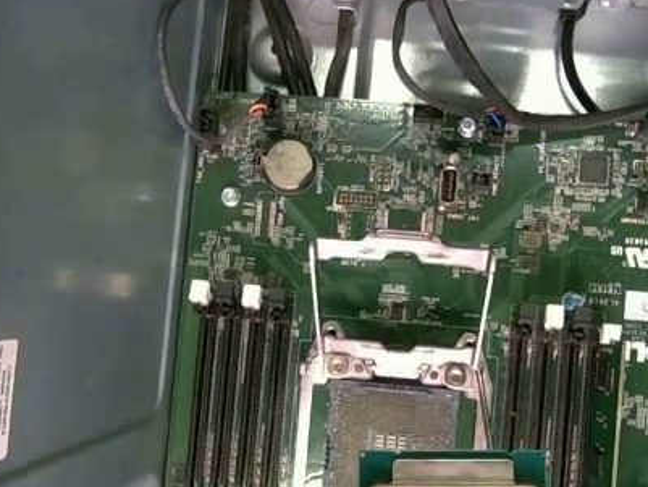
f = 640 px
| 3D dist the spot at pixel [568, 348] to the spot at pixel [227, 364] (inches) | 5.3 |
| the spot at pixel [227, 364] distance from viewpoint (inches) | 10.3 |
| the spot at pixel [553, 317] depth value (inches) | 9.0 |
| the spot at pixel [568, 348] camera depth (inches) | 9.4 |
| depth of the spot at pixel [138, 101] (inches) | 8.9 |
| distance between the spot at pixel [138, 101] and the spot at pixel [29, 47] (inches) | 2.4 |
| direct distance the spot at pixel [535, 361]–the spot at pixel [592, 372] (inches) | 0.9 |
